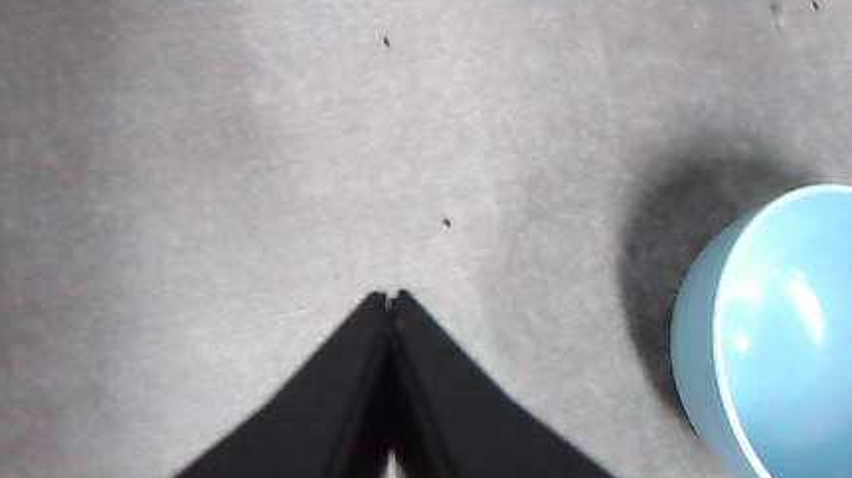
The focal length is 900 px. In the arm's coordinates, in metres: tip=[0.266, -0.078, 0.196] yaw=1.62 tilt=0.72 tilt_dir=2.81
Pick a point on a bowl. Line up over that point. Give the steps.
Bowl: pixel (829, 346)
Where the gripper would land: (213, 394)
Gap right in the image ≈ 0.247 m
Gap up in the image ≈ 0.020 m
Image right, in the arm's axes = (cos(yaw), sin(yaw)) = (cos(1.62), sin(1.62)) = (-0.049, 0.999)
Image up, in the arm's axes = (-sin(yaw), cos(yaw)) = (-0.999, -0.049)
Move = gap right * image right + gap up * image up = 0.247 * (-0.049, 0.999) + 0.020 * (-0.999, -0.049) = (-0.032, 0.246) m
New position = tip + move = (0.266, -0.078) + (-0.032, 0.246) = (0.234, 0.168) m
Distance to move = sqrt((-0.032)^2 + 0.246^2) = 0.248 m
Lined up already (within 0.02 m)? 0.248 >= 0.02, so no
